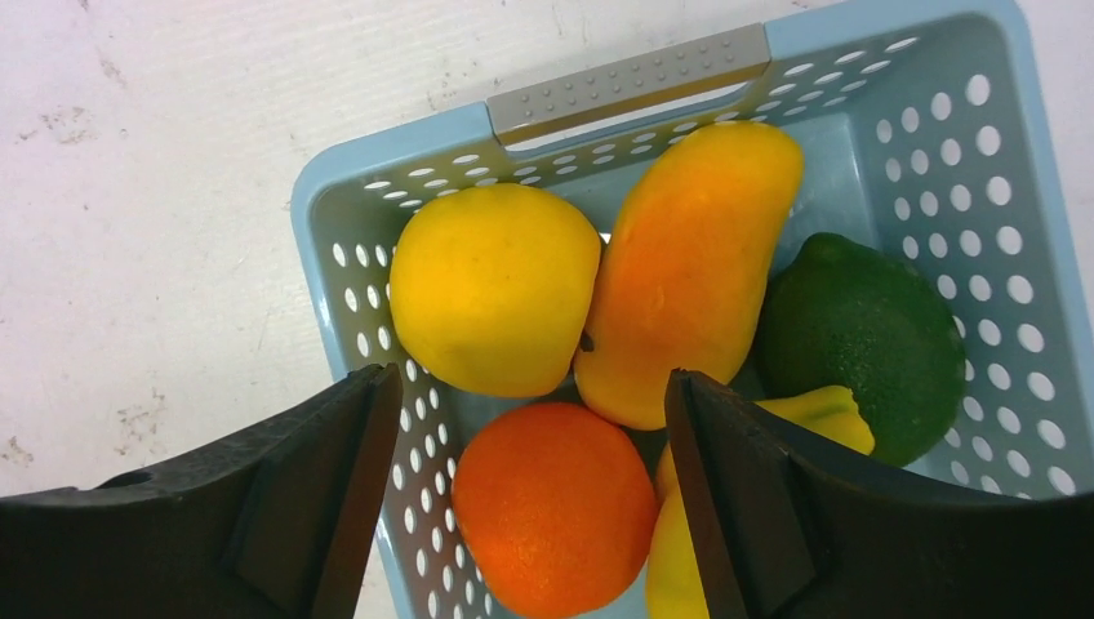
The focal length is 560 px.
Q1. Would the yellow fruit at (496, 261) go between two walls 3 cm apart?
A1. nope

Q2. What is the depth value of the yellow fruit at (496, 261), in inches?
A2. I'd say 6.9 in.

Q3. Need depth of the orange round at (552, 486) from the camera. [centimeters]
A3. About 18.1 cm from the camera.

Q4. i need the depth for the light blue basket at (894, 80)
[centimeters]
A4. It's roughly 18.9 cm from the lens.

